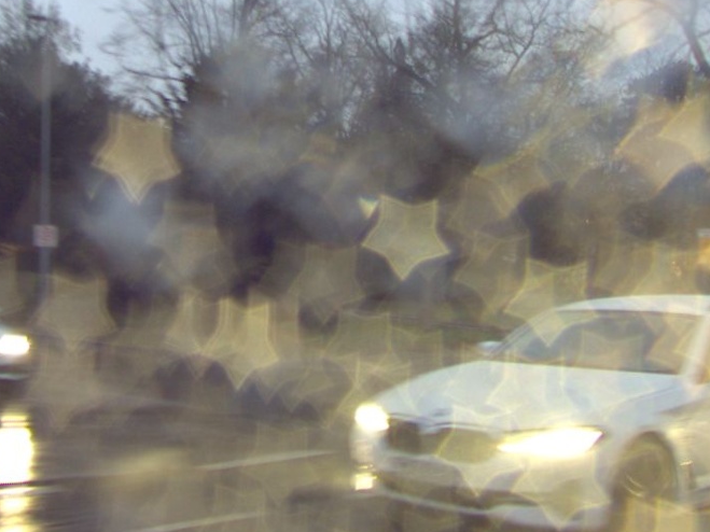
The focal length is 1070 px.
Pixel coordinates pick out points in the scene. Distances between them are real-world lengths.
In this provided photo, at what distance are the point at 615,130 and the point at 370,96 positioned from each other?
28.8m

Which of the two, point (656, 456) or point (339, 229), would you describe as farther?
point (339, 229)

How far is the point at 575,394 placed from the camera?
6695 millimetres

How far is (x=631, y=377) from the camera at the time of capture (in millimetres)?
6997

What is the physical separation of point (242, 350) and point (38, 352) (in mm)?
10111

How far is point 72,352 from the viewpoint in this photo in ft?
93.9

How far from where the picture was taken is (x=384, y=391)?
7.40 metres

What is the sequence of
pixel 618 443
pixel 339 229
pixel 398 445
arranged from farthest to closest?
1. pixel 339 229
2. pixel 398 445
3. pixel 618 443

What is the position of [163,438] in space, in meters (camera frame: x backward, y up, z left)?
(-10.15, -1.61, 1.85)

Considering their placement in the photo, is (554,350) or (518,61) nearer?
(554,350)

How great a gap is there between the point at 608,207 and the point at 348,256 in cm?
2201

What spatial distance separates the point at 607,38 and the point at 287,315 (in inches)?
544

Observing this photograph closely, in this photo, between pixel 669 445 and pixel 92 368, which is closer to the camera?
pixel 669 445

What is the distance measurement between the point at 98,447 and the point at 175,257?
69.6 feet

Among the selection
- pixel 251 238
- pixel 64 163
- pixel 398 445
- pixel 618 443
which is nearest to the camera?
pixel 618 443

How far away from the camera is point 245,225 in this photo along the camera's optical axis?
33965mm

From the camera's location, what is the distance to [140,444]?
9.80 metres

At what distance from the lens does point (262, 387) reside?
26.8 m

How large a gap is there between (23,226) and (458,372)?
1454 inches

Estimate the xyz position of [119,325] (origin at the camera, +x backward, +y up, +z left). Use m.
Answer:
(-28.10, -1.54, 6.31)

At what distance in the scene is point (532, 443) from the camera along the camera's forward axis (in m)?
6.49

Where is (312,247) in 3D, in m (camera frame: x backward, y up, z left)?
(-38.13, 0.66, 1.53)

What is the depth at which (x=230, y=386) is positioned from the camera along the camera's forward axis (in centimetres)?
2663
